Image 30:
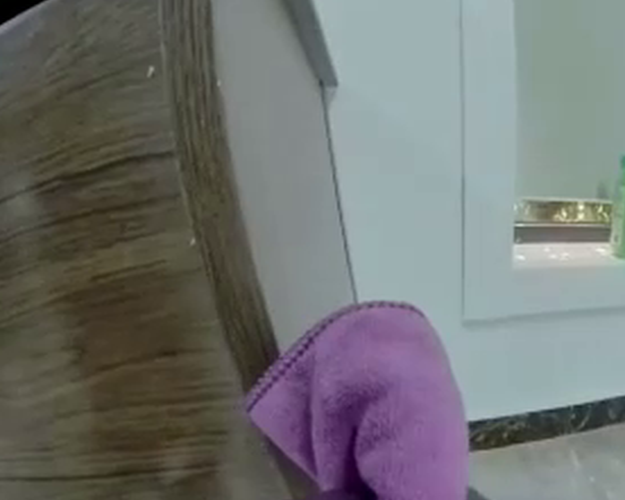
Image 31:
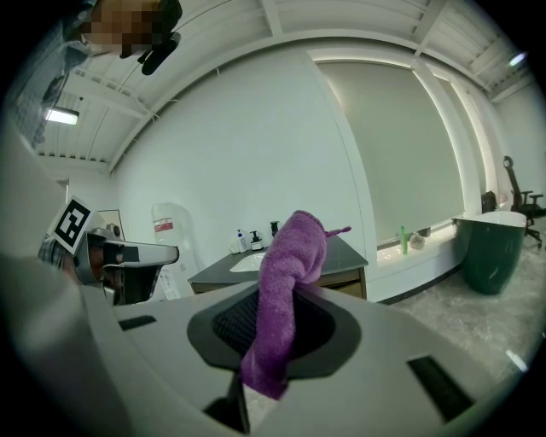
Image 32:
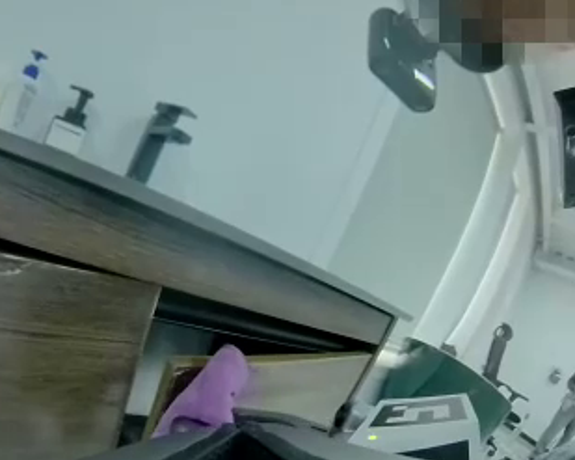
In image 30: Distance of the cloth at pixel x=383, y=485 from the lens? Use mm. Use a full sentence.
The cloth at pixel x=383, y=485 has a depth from the camera of 75 mm.
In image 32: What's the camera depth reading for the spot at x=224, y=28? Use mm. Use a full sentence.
The image puts the spot at x=224, y=28 at a depth of 641 mm.
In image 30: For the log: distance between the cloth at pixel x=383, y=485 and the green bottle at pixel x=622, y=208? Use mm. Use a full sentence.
The cloth at pixel x=383, y=485 and the green bottle at pixel x=622, y=208 are 878 mm apart.
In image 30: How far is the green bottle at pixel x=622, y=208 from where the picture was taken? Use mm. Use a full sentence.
Looking through the camera, the green bottle at pixel x=622, y=208 is about 594 mm away.
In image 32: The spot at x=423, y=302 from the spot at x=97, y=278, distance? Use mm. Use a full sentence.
The distance from the spot at x=423, y=302 to the spot at x=97, y=278 is 2269 mm.
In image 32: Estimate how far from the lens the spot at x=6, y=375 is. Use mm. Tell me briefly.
The depth of the spot at x=6, y=375 is 136 mm.
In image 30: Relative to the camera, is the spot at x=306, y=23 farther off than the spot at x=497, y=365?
No
